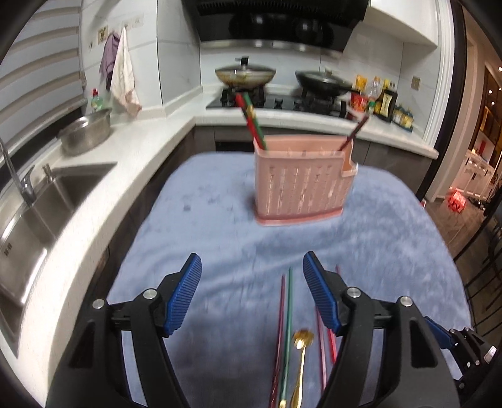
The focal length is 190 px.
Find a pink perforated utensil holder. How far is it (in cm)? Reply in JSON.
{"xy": [301, 179], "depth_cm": 29.6}
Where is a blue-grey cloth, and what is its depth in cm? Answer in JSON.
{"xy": [220, 220], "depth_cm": 36.5}
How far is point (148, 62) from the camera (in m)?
0.551
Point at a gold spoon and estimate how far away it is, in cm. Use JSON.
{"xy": [301, 355], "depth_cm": 18.6}
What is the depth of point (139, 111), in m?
0.691
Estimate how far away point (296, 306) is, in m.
0.238
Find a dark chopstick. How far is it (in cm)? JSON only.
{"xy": [355, 133], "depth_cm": 24.8}
